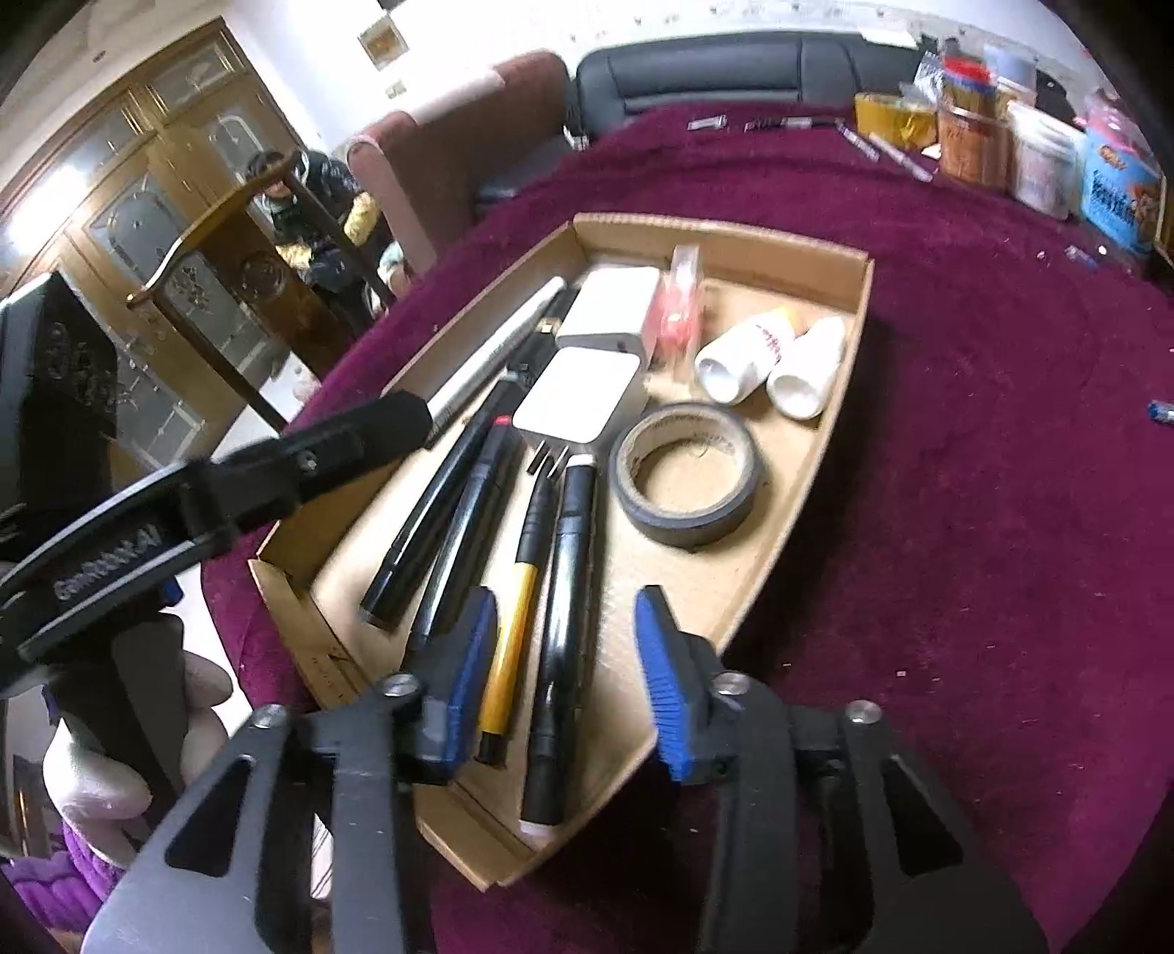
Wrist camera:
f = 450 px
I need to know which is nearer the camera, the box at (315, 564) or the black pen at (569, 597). The black pen is closest.
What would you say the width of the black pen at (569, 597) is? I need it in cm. Around 1.5 cm across.
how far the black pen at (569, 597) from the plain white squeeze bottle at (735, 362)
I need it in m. 0.109 m
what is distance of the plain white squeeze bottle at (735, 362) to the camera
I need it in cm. About 16.4 cm from the camera.
